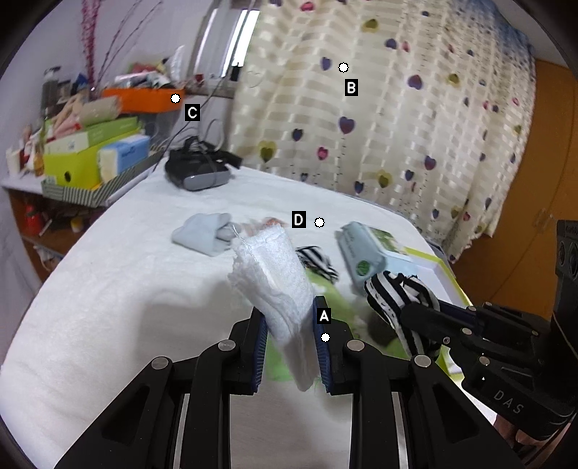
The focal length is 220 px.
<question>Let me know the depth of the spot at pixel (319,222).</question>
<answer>45.9 centimetres</answer>
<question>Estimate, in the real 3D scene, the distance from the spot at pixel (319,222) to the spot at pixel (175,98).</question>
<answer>62.8 centimetres</answer>
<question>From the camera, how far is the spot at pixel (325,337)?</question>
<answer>8.6 centimetres</answer>
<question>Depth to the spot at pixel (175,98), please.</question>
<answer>55.0 centimetres</answer>
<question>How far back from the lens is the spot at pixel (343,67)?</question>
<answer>55.9 centimetres</answer>
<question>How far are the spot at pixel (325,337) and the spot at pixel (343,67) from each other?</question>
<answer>81.4 centimetres</answer>
